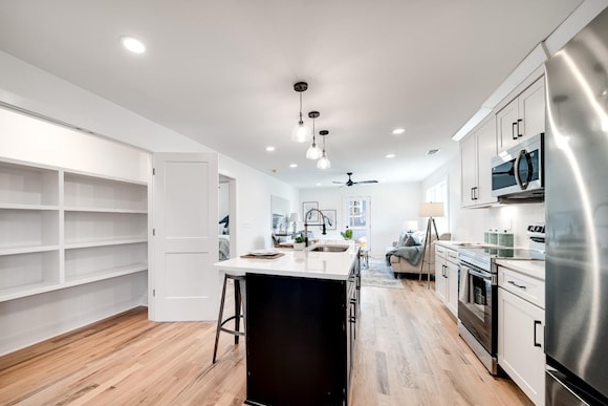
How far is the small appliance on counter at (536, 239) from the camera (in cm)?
237.3
